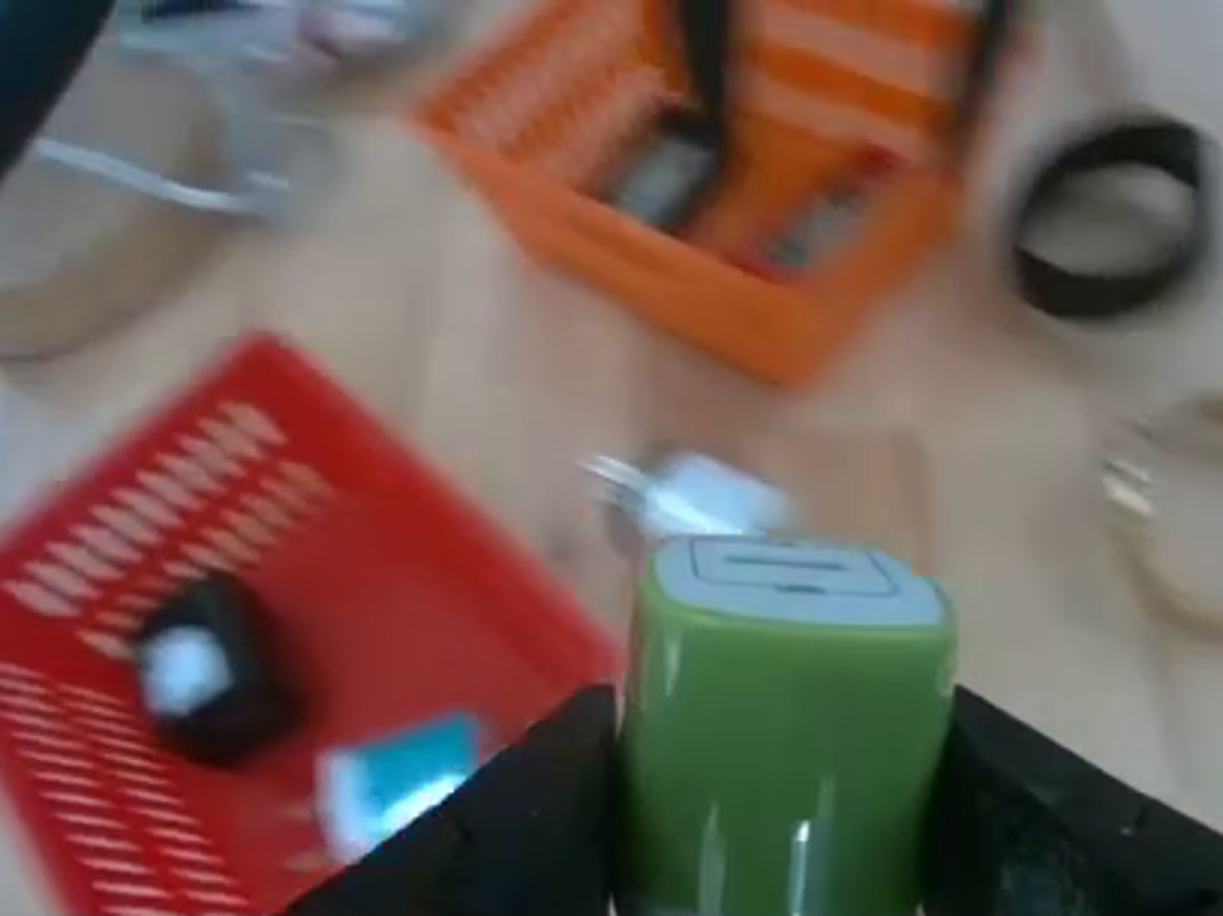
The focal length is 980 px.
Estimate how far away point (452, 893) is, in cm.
6.1
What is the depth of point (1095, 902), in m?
0.064
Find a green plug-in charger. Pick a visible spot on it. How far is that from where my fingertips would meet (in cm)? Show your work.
Where the fingertips would meet: pixel (767, 719), depth ≈ 11.0 cm
Green plug-in charger: pixel (782, 737), depth ≈ 8.3 cm
Forward = object depth − fingertip depth = 8.3 − 11.0 = -2.7 cm
Right of the fingertips ≈ -0.1 cm
Down from the fingertips ≈ -0.3 cm
Total distance = √(forward² + right² + down²) = √((-2.7)² + (-0.1)² + (-0.3)²) = 2.7 cm
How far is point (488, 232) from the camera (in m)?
0.345
